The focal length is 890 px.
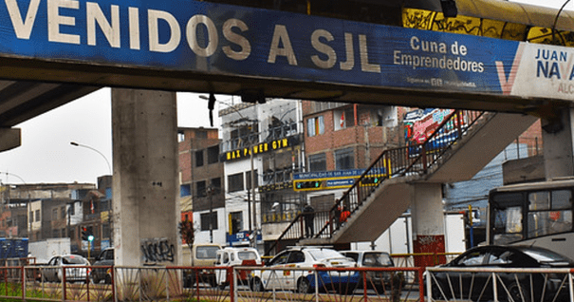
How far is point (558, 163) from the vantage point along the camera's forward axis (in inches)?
1037

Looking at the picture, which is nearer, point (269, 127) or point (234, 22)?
point (234, 22)

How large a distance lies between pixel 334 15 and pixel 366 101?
7.21ft

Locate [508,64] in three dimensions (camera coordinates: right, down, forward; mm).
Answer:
(5663, -2226, 22932)

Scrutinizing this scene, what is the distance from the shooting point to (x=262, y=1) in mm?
20043

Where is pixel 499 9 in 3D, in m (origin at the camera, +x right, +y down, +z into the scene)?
(5.73, -3.83, 24.14)

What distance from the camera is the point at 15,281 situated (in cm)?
2944

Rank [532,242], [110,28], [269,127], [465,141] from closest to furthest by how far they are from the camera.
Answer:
[110,28], [532,242], [465,141], [269,127]

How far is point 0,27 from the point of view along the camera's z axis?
612 inches

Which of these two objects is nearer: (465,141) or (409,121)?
(465,141)

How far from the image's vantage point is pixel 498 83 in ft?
74.1

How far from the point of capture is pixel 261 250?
63464 mm

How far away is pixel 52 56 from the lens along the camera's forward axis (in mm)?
15983

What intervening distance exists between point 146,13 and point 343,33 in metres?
4.66

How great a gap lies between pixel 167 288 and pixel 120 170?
4800mm

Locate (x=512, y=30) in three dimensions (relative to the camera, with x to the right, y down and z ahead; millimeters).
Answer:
(6242, -3320, 24739)

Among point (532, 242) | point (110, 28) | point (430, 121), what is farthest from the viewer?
point (430, 121)

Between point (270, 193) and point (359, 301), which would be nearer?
point (359, 301)

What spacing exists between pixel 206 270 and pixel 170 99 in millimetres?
6720

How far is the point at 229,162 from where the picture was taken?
74039 millimetres

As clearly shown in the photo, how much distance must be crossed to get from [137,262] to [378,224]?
486 inches

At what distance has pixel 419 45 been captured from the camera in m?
20.9

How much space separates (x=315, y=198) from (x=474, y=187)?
11.7m
